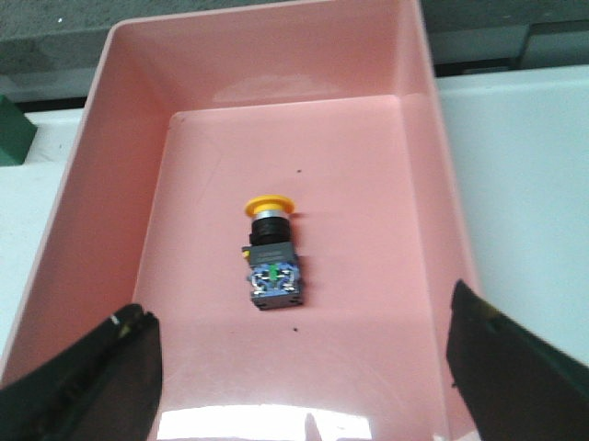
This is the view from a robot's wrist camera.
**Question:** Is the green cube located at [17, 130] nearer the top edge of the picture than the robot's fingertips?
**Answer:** yes

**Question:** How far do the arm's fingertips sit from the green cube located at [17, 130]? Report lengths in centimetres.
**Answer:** about 42.7 centimetres

